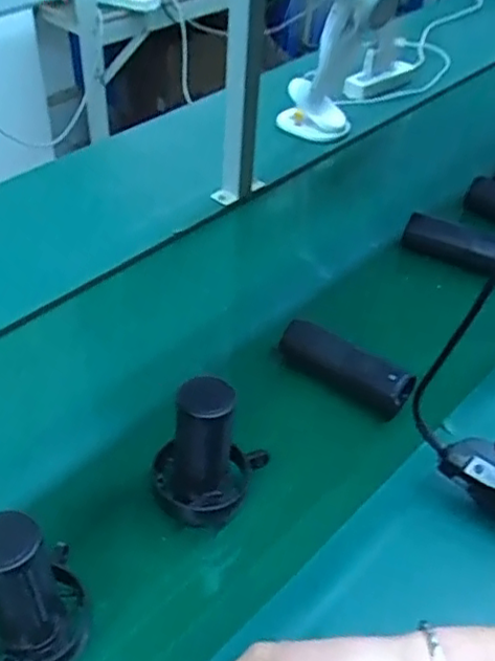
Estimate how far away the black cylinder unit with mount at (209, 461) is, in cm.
63.3
